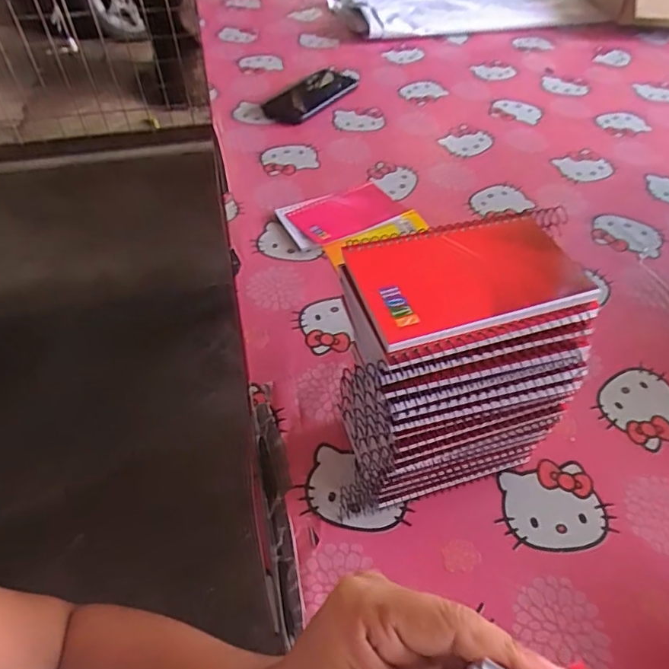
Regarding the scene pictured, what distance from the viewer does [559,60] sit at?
0.953 m

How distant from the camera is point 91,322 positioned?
1707 millimetres

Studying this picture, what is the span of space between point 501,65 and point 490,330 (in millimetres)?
838

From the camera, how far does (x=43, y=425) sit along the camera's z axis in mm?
1662

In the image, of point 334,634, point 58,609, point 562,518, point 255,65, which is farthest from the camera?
point 255,65

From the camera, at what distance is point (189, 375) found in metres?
1.625

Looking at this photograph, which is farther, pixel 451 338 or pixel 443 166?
pixel 443 166

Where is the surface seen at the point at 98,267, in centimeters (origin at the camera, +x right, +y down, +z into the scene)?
(-73.6, -20.4, 170.2)

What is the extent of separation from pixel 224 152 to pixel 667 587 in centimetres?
70.9

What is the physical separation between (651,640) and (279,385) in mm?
341

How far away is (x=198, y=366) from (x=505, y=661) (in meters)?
1.519

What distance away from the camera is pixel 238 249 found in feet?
1.997

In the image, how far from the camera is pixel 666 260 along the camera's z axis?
587 mm

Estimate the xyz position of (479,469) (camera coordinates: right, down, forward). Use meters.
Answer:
(0.113, 0.105, 0.392)

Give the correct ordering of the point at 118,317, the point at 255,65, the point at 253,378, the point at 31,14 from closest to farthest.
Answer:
1. the point at 253,378
2. the point at 255,65
3. the point at 31,14
4. the point at 118,317

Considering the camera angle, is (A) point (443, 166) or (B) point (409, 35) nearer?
(A) point (443, 166)

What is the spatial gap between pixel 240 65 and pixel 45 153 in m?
0.797

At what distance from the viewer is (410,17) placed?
1.034 m

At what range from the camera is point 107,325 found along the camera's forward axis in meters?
1.721

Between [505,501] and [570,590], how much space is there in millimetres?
75

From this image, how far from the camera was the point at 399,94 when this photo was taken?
879mm

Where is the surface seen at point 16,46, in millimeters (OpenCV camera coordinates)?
(-813, -735, 1451)

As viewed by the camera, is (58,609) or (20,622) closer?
(20,622)
